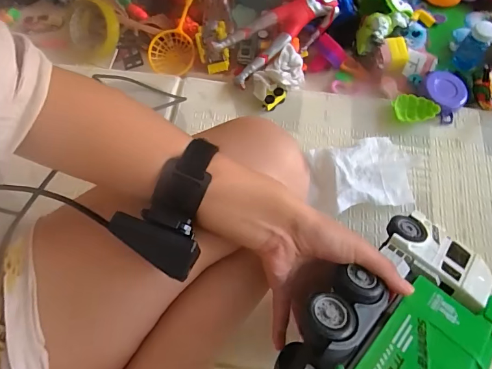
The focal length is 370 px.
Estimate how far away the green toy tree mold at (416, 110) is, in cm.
53.6
